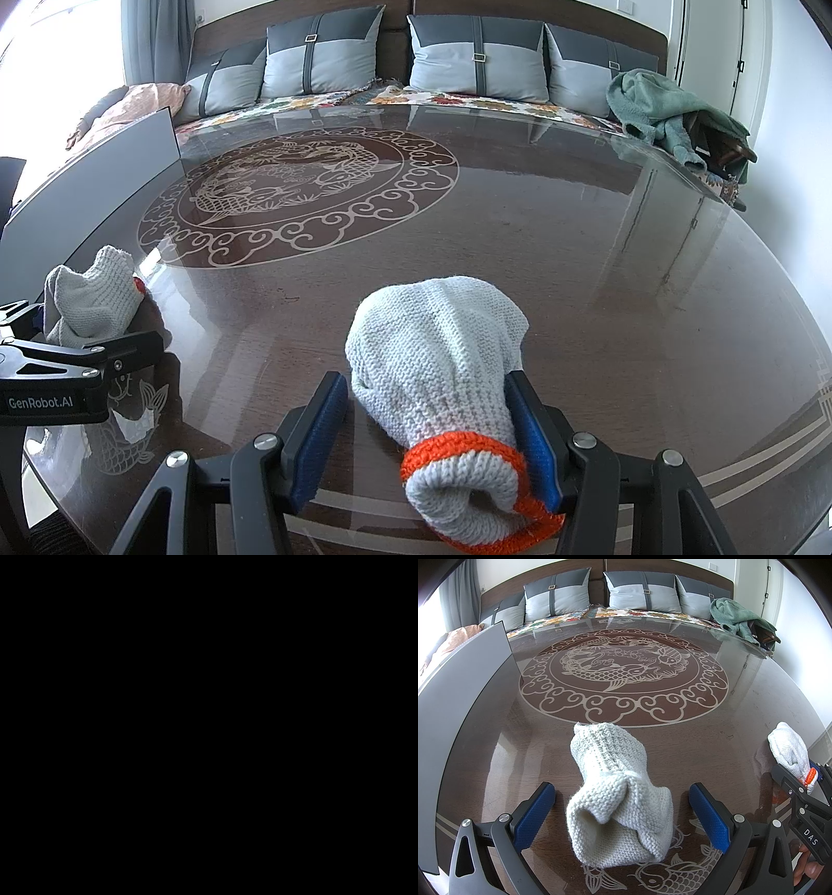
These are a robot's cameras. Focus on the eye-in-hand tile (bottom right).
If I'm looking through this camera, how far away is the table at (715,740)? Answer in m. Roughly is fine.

The table at (715,740) sits about 0.14 meters away.

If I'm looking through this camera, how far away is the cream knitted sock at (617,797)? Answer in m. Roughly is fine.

The cream knitted sock at (617,797) sits about 0.05 meters away.

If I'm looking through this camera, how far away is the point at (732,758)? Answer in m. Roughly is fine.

The point at (732,758) sits about 0.13 meters away.

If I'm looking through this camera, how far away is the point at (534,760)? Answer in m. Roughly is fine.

The point at (534,760) sits about 0.13 meters away.

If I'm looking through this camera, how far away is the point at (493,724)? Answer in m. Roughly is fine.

The point at (493,724) sits about 0.16 meters away.

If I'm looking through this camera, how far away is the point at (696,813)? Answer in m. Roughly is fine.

The point at (696,813) sits about 0.09 meters away.

